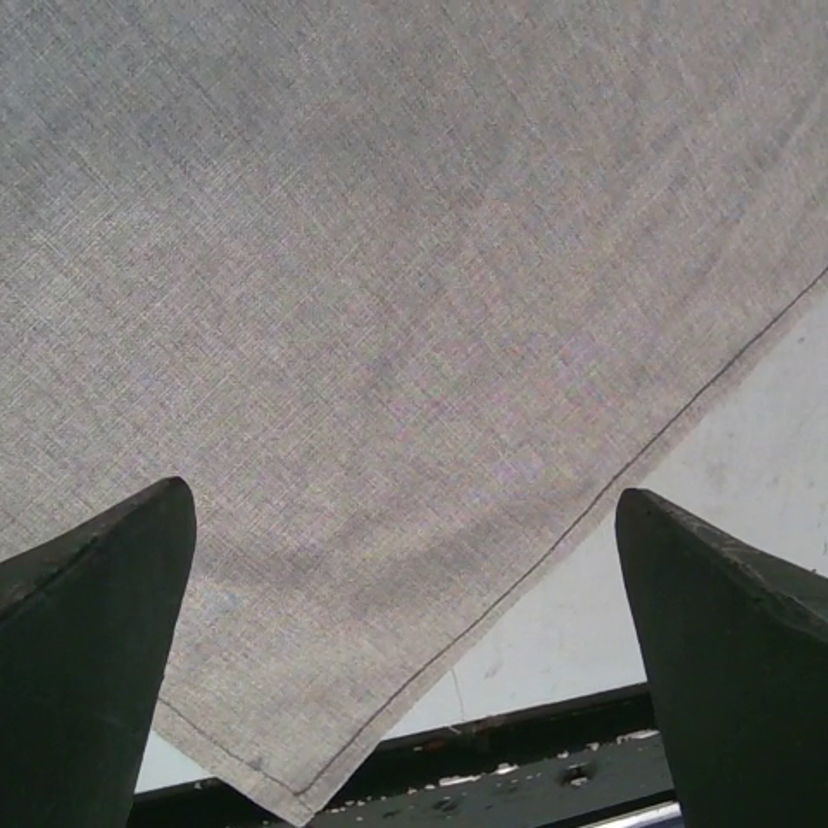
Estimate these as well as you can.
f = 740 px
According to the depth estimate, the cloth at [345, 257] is 10.0 inches from the camera.
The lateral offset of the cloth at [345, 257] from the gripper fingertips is 0.8 inches left.
